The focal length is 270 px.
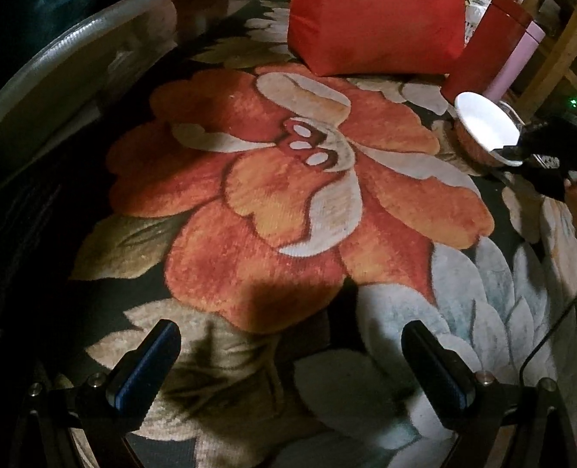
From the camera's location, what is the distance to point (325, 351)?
0.16 m

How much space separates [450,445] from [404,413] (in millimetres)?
62

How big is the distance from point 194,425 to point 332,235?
16.2 centimetres

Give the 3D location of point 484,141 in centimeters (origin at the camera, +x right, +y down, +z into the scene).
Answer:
(27.3, -13.5, 28.1)

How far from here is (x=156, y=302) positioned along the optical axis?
15.5 centimetres

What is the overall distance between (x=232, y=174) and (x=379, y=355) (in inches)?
6.86

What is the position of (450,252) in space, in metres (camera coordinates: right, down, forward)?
(0.142, 0.015, 0.203)

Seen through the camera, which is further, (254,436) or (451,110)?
(451,110)

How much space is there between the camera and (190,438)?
0.12 metres

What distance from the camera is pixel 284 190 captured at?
0.20 metres

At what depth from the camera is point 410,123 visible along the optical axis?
27.6 centimetres

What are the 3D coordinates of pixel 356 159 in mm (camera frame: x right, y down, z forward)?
(62, -69, 232)

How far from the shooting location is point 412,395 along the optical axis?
14.7 centimetres

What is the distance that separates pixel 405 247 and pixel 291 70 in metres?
0.25

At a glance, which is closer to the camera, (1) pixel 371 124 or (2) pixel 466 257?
(2) pixel 466 257

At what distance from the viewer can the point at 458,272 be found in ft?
0.64

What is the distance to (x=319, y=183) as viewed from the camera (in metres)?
0.21

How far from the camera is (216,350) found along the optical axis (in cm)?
14.8

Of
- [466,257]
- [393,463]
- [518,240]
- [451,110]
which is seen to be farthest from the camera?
[451,110]

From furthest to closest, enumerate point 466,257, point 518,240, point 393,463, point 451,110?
point 451,110 > point 518,240 > point 466,257 > point 393,463

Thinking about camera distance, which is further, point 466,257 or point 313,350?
point 466,257

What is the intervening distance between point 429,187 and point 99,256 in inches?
11.58

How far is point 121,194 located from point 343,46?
0.927 ft
